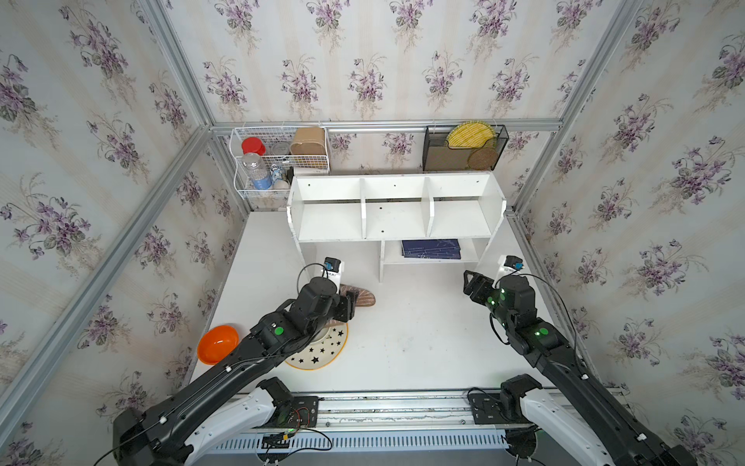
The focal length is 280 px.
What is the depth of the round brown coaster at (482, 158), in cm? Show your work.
Edge pixels: (468, 158), (497, 158)
Actual size ≈ 10.3 cm
Apparent size = 497 − 468 = 29 px
Depth = focal length × actual size ÷ apparent size = 280 × 10.3 ÷ 29 = 99.4 cm
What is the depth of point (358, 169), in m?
1.14
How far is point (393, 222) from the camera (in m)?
0.86
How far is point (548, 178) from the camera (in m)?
1.09
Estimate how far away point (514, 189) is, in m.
1.21
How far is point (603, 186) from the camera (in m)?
0.86
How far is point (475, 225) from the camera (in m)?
0.85
